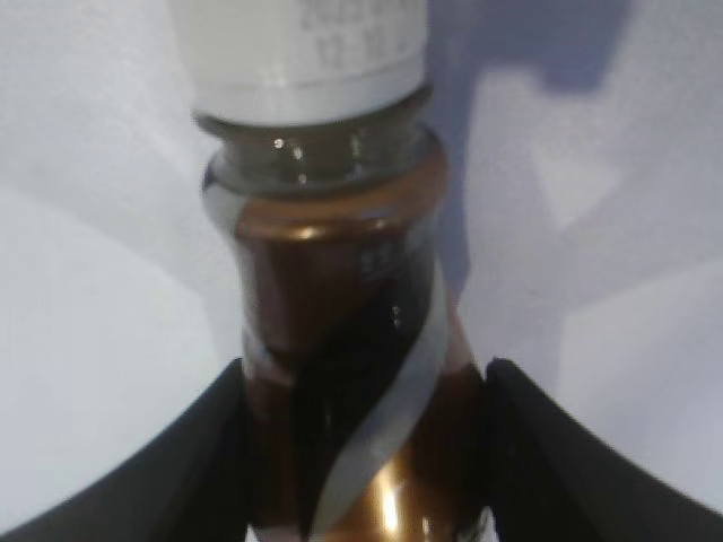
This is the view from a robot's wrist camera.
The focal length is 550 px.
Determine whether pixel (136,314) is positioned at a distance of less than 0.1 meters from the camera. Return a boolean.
False
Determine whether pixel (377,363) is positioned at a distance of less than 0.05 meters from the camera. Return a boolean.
False
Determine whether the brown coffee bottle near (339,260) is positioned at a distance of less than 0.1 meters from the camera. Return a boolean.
True
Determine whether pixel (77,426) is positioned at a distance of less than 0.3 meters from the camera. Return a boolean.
True
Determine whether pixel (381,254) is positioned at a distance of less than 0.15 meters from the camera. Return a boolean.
True
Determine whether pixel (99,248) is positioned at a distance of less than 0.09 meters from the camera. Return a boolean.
False
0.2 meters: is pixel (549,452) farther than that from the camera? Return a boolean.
False
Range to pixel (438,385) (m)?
~0.090 meters
